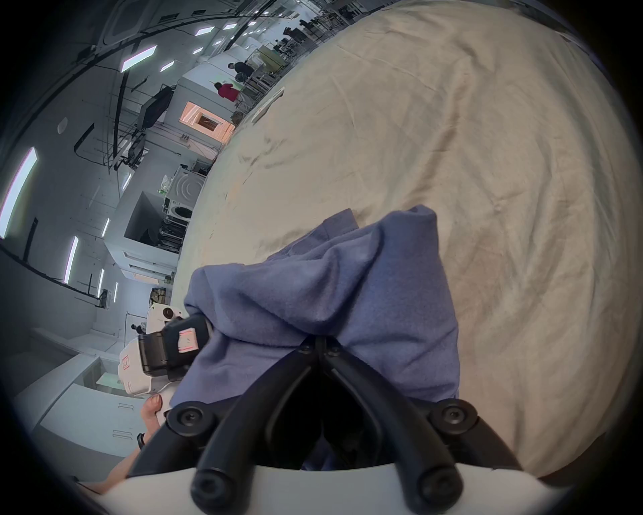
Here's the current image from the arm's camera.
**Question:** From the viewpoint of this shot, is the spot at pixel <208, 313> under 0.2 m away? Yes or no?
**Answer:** Yes

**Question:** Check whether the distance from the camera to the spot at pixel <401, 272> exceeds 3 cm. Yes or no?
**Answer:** Yes

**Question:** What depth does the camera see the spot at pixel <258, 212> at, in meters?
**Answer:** 0.224

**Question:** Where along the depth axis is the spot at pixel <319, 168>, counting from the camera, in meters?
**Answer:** 0.162

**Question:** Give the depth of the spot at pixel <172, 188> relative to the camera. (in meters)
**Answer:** 2.027

